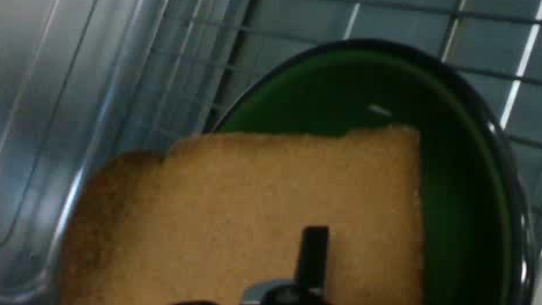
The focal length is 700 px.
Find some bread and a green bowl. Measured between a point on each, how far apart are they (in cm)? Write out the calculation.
Bread: pixel (200, 224), depth ≈ 27.1 cm
Green bowl: pixel (334, 89), depth ≈ 28.3 cm
Offset in the image plane ≈ 7.4 cm
Depth offset = 28.3 - 27.1 = 1.2 cm
Straight-line distance = sqrt(offset in the image plane^2 + depth offset^2) = sqrt(7.4^2 + 1.2^2) = 7.5 cm
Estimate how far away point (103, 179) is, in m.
0.285
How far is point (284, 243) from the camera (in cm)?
26.0
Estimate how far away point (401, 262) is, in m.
0.250
